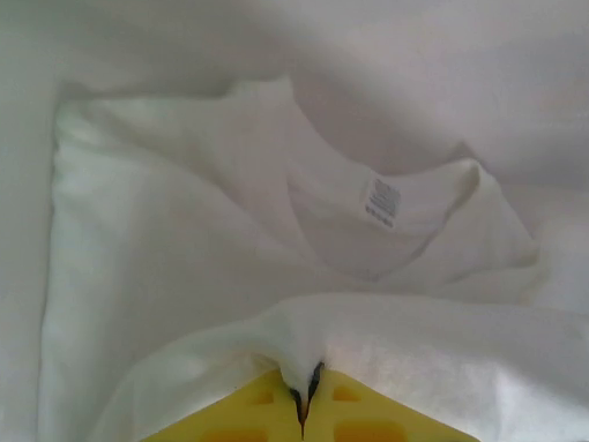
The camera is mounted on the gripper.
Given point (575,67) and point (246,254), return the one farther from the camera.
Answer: Point (575,67)
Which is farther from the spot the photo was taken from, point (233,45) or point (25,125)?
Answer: Point (233,45)
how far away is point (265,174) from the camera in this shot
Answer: 212 mm
